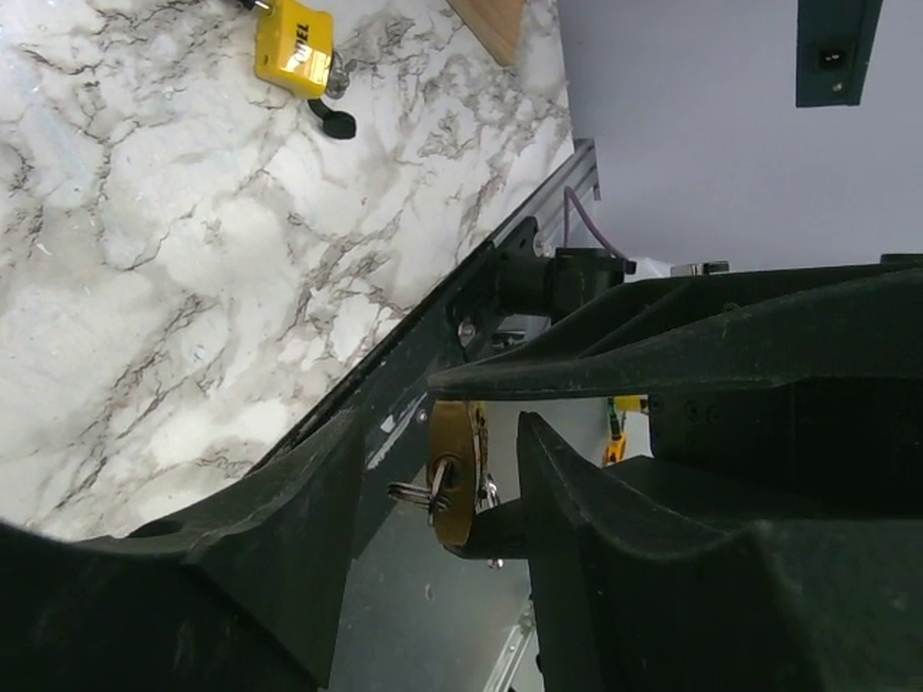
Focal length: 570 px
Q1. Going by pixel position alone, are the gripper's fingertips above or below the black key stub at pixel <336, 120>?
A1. Below

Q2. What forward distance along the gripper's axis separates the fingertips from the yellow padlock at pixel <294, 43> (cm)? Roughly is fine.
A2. 26 cm

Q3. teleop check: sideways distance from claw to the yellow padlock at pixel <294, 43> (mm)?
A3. Left: 91 mm

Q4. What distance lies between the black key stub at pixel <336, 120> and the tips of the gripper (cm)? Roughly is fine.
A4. 29 cm

